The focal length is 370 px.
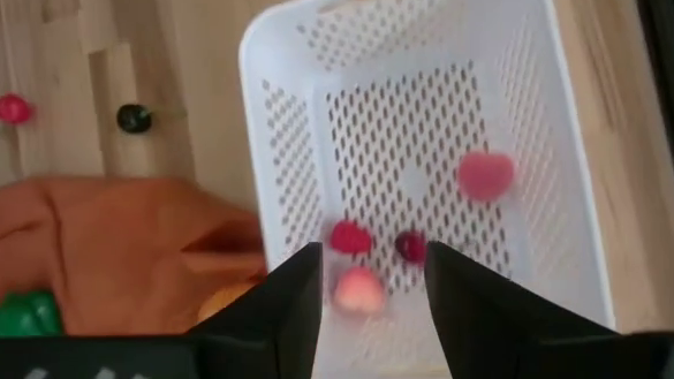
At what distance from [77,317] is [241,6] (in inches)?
11.24

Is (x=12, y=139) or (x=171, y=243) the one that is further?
(x=12, y=139)

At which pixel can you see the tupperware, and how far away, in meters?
[430,158], 0.250 meters

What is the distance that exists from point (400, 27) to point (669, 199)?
19.1 cm

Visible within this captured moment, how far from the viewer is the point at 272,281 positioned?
79 mm

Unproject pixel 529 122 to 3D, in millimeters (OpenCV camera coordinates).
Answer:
(104, -36, 200)

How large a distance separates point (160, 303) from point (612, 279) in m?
0.321

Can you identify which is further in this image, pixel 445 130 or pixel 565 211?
pixel 445 130

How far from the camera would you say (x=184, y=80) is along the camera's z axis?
0.993 feet

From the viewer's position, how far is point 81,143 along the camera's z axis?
1.071 feet

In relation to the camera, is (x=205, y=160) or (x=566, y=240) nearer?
(x=566, y=240)

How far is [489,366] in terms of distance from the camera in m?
0.068

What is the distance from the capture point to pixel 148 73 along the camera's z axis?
0.311m

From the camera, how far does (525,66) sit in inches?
7.48

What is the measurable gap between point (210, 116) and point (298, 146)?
0.095m

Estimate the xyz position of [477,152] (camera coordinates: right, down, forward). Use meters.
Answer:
(0.085, -0.022, 0.225)

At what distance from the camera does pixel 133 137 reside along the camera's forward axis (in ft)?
1.029

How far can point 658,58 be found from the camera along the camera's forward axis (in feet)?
0.714
